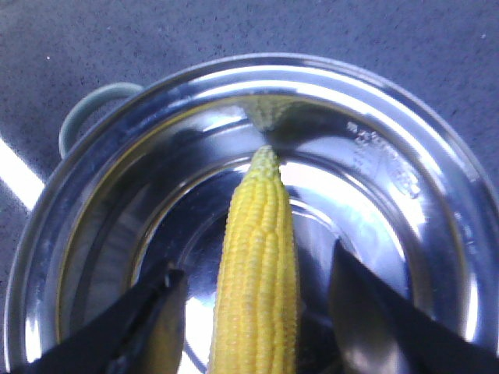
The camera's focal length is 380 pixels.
my fingertips and the corn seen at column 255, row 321: how far apart? 99 millimetres
